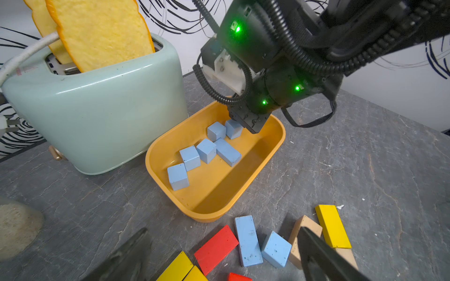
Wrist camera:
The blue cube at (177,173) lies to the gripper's left.
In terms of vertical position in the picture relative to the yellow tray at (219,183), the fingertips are further down.
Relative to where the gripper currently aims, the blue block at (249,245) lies 4cm to the right and 14cm down.
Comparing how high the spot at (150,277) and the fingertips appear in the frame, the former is lower.
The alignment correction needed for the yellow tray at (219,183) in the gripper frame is 1cm to the left and 11cm down.
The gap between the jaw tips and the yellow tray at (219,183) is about 20cm.
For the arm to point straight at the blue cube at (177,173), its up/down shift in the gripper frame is 8cm down.
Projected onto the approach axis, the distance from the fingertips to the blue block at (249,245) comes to 8cm.
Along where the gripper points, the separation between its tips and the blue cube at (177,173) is 16cm.
